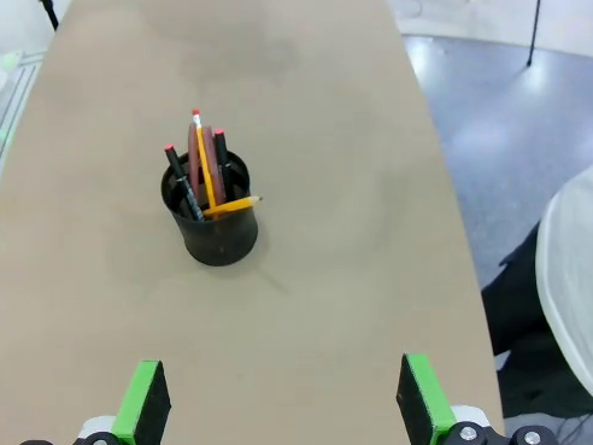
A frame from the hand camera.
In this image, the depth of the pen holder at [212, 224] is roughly 39 cm.
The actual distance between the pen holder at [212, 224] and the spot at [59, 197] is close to 26 cm.
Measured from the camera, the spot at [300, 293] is 44 cm away.
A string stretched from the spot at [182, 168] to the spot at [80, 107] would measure 29 cm.
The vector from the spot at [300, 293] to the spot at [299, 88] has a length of 29 cm.
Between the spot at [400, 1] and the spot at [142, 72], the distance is 216 cm.
